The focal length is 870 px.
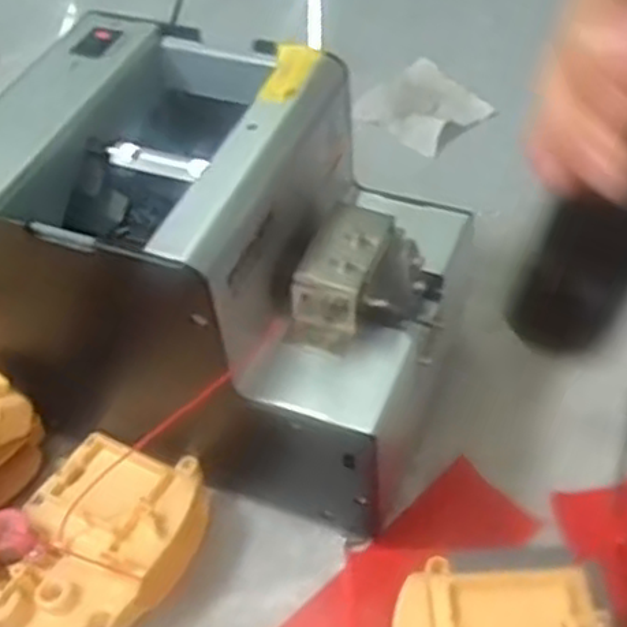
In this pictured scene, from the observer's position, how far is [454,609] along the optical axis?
28.1 cm

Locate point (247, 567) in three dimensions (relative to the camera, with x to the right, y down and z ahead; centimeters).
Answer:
(-2.7, 10.6, 35.9)

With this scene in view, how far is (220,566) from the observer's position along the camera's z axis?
1.183 ft

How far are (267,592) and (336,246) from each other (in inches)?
5.61

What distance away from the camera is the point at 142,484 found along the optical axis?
0.353 metres

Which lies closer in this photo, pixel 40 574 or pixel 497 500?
pixel 40 574

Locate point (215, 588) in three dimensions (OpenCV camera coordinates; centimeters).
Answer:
(-4.0, 11.3, 35.4)

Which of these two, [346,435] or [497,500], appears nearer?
[346,435]

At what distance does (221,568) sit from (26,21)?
1.826ft

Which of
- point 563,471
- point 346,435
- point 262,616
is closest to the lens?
point 346,435

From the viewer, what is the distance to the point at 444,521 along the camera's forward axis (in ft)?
1.194

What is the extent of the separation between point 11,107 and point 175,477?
16.0cm

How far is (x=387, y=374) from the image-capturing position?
0.322 metres

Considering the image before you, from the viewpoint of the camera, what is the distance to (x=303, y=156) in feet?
1.134

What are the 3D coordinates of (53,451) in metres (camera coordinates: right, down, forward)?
(-0.118, 0.063, 0.395)

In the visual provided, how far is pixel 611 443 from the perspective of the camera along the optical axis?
1.273ft

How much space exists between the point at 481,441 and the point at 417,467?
34mm

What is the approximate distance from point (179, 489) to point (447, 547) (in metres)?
0.113

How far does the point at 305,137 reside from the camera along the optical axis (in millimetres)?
342

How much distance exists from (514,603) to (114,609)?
5.82 inches

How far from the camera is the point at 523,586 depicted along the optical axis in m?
0.287

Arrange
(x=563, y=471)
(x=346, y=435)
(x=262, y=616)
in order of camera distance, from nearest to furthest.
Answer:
(x=346, y=435) < (x=262, y=616) < (x=563, y=471)

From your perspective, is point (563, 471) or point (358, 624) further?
point (563, 471)
